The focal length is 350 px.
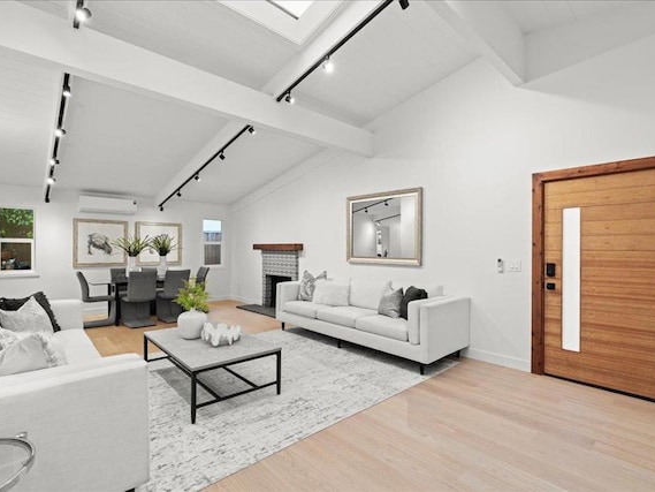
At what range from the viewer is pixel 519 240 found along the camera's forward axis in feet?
12.5

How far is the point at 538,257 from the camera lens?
3660mm

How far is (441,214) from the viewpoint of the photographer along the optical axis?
448cm

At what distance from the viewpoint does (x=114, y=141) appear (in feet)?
16.3

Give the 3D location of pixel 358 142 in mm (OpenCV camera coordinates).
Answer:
(446, -1497, 5084)

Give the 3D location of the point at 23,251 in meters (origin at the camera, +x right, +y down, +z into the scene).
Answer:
(-5.44, 0.10, 6.14)

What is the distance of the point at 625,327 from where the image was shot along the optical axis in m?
3.19

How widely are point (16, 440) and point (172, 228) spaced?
6.99 metres

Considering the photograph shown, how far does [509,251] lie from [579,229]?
2.17 feet

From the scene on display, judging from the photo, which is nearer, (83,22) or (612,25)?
(83,22)

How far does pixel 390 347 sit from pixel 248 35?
3489 millimetres

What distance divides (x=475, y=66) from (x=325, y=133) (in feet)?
6.35

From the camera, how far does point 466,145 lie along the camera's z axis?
4.24m

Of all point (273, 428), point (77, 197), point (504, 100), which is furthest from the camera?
point (77, 197)

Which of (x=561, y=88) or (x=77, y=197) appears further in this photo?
(x=77, y=197)

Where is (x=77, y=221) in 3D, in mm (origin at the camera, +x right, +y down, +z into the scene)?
(-4803, -463, 6615)

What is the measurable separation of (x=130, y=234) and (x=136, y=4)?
5317mm

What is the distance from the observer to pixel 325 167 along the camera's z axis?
6.09 metres

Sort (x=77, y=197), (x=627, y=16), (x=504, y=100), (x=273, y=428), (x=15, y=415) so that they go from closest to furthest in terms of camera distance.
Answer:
1. (x=15, y=415)
2. (x=273, y=428)
3. (x=627, y=16)
4. (x=504, y=100)
5. (x=77, y=197)

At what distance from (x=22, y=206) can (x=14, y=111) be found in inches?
110

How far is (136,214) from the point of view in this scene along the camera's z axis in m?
7.33

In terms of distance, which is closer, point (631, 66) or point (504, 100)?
point (631, 66)

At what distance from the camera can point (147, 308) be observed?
606cm
